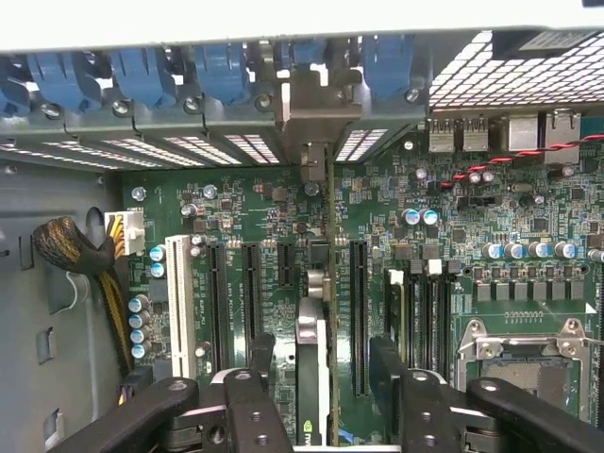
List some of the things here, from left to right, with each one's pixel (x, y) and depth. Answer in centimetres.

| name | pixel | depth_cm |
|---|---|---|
| black braided power cable | [59, 242] | 14.9 |
| blue plastic latch | [66, 79] | 9.0 |
| white power connector | [133, 221] | 20.1 |
| blue plastic latch | [142, 75] | 8.9 |
| white PCI slot | [178, 263] | 20.3 |
| black PCIe slot | [216, 252] | 20.9 |
| blue plastic latch | [223, 75] | 8.9 |
| black PCIe slot | [251, 275] | 21.3 |
| black PCIe slot | [286, 254] | 20.8 |
| blue plastic latch | [292, 54] | 9.5 |
| black PCIe slot | [359, 266] | 20.6 |
| blue plastic latch | [386, 59] | 8.8 |
| green computer motherboard | [425, 265] | 20.2 |

